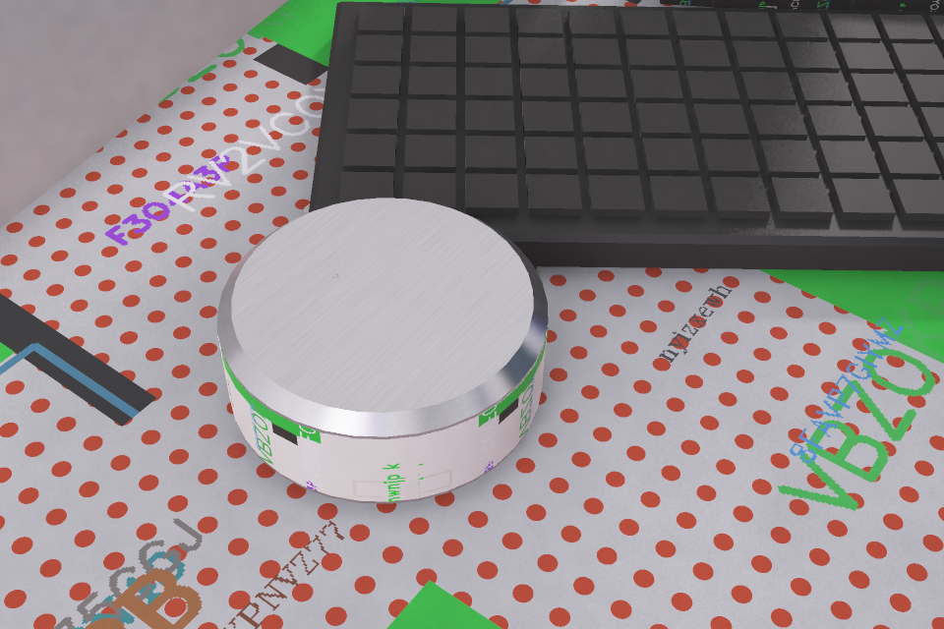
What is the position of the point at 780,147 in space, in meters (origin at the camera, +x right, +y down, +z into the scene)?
(0.098, -0.053, 0.379)

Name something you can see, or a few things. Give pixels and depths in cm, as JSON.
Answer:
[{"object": "can", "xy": [383, 349], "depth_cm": 29.0}]

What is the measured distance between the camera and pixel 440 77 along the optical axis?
0.402 metres

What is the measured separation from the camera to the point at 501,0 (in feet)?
1.536

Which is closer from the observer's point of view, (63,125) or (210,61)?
(63,125)

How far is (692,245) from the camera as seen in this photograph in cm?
35.4

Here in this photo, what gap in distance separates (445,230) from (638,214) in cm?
6.9

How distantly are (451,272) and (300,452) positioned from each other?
61mm

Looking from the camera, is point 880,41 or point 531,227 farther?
point 880,41

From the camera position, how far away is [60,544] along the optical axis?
29.0 centimetres

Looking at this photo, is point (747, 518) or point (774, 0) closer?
point (747, 518)

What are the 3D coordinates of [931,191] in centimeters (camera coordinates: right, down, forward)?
(14.2, -3.8, 36.6)

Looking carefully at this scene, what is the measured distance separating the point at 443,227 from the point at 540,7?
0.152m

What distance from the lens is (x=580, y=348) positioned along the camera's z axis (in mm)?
340

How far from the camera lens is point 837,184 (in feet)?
1.204

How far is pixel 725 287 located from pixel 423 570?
13.3 cm

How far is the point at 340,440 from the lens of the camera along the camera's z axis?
279 millimetres

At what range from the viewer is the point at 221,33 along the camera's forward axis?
0.434m
